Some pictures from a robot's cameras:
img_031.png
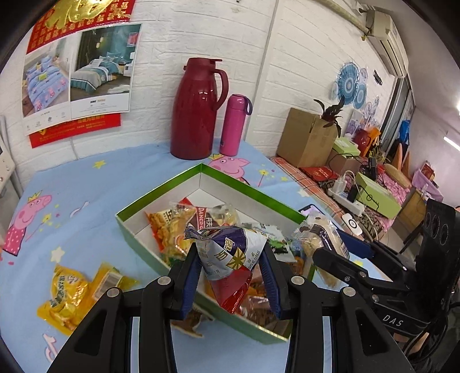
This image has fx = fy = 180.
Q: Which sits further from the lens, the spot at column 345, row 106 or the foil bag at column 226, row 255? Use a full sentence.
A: In terms of distance to the camera, between the foil bag at column 226, row 255 and the spot at column 345, row 106 the larger belongs to the spot at column 345, row 106.
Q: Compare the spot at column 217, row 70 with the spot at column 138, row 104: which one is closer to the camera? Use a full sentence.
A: Of the spot at column 217, row 70 and the spot at column 138, row 104, nearest the camera position is the spot at column 217, row 70.
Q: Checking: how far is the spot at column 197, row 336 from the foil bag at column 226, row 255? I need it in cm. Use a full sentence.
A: Measured in 3D, the distance from the spot at column 197, row 336 to the foil bag at column 226, row 255 is 15.1 centimetres.
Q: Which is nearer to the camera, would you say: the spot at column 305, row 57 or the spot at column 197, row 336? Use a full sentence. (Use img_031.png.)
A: Of the two, the spot at column 305, row 57 and the spot at column 197, row 336, the one nearest the camera is the spot at column 197, row 336.
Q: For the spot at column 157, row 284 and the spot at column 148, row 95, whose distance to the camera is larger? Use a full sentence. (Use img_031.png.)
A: When the spot at column 157, row 284 and the spot at column 148, row 95 are compared by camera distance, the farther is the spot at column 148, row 95.
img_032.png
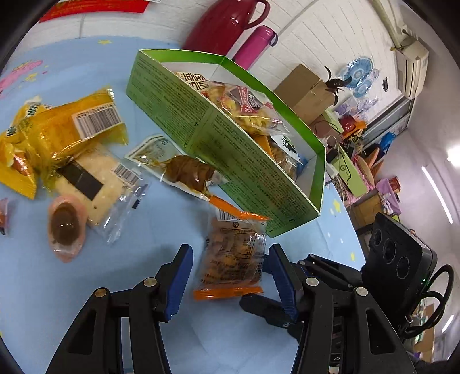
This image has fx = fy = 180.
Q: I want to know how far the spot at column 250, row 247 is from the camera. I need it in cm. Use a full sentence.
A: The estimated depth of the spot at column 250, row 247 from the camera is 13.4 centimetres.
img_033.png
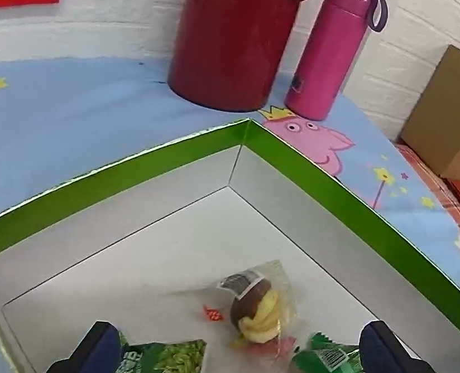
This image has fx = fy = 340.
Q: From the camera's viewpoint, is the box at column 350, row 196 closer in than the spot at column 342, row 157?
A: Yes
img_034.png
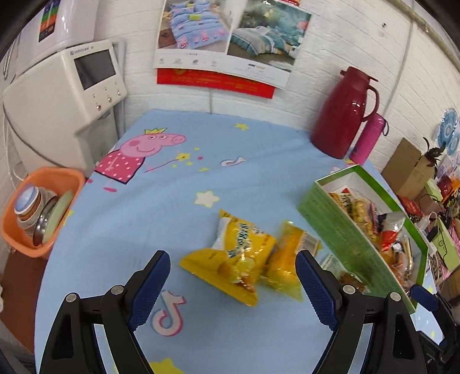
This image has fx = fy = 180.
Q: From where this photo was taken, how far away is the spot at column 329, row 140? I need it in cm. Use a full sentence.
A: The estimated depth of the spot at column 329, row 140 from the camera is 48.9 centimetres.
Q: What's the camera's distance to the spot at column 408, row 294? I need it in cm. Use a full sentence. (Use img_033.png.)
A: The camera's distance to the spot at column 408, row 294 comes out to 20.3 centimetres.
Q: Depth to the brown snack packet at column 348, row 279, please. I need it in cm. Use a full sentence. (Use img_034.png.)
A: The camera sees the brown snack packet at column 348, row 279 at a depth of 19.3 centimetres.
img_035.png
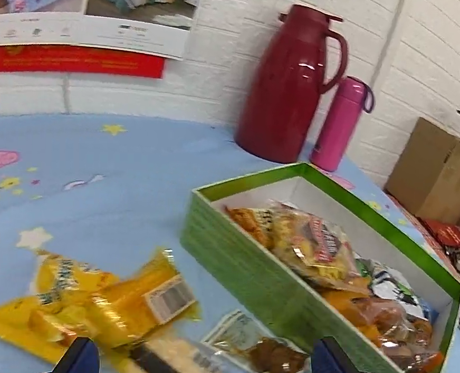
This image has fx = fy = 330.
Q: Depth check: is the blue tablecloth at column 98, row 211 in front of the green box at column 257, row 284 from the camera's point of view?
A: No
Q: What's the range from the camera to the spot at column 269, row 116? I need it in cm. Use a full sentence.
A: The spot at column 269, row 116 is at a depth of 58.3 centimetres.
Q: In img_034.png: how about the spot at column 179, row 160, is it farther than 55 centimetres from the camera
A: No
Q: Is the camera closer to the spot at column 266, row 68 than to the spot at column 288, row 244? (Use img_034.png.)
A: No
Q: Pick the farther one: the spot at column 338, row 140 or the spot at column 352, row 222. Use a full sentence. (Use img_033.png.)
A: Seen from the camera, of the spot at column 338, row 140 and the spot at column 352, row 222 the further one is the spot at column 338, row 140.
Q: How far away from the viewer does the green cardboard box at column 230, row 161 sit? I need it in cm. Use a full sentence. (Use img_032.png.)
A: The distance between the lens and the green cardboard box at column 230, row 161 is 16.8 centimetres.
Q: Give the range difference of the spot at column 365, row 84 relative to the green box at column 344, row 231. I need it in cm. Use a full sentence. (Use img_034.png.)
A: Along the optical axis, the spot at column 365, row 84 lies beyond the green box at column 344, row 231 by 13.0 centimetres.
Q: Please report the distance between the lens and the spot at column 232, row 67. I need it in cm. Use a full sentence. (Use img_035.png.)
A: Along the camera's viewing axis, the spot at column 232, row 67 is 63.1 centimetres out.
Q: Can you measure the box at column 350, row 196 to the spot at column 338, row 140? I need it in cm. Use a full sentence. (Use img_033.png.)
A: The vector from the box at column 350, row 196 to the spot at column 338, row 140 has a length of 22.1 centimetres.
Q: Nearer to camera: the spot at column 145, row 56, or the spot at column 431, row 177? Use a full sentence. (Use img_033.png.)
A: The spot at column 145, row 56 and the spot at column 431, row 177 differ in depth, and the closer of them is the spot at column 145, row 56.
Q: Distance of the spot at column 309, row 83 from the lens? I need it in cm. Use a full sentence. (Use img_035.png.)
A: The distance from the camera to the spot at column 309, row 83 is 55.2 centimetres.
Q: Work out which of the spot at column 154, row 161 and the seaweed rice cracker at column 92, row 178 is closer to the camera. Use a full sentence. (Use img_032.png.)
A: Between the spot at column 154, row 161 and the seaweed rice cracker at column 92, row 178, the one that comes first in depth is the seaweed rice cracker at column 92, row 178.
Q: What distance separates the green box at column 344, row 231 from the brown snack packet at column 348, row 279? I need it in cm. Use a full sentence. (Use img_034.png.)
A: A string stretched from the green box at column 344, row 231 to the brown snack packet at column 348, row 279 would measure 7.1 centimetres.
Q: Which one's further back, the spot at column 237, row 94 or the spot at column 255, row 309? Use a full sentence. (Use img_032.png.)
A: Looking at the spot at column 237, row 94 and the spot at column 255, row 309, the one further back is the spot at column 237, row 94.
